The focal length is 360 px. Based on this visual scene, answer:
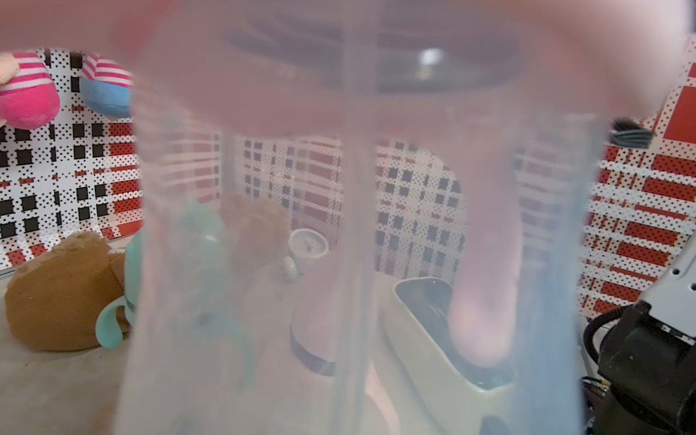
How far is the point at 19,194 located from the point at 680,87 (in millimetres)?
983

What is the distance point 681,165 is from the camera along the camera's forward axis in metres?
0.569

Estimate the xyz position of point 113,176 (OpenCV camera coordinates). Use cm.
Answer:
(-43.7, -7.1, 66.5)

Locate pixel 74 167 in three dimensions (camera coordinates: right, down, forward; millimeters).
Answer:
(-462, -79, 599)

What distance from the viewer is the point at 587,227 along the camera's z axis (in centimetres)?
62.5

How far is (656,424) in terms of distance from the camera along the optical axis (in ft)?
1.078

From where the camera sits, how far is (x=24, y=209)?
54.3 centimetres

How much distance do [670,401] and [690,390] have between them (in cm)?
1.6

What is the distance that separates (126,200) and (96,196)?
0.058 meters

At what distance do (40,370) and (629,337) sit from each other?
0.558 m

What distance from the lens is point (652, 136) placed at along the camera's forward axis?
22.27 inches

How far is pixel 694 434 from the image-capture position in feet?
1.014

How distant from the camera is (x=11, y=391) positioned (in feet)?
1.071

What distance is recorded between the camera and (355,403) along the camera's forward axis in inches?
4.51

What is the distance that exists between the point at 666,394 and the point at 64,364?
554 millimetres

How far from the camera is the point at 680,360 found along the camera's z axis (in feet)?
1.002

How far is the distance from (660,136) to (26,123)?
866 millimetres

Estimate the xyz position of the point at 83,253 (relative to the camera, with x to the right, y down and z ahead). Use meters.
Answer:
(-0.285, 0.037, 0.382)
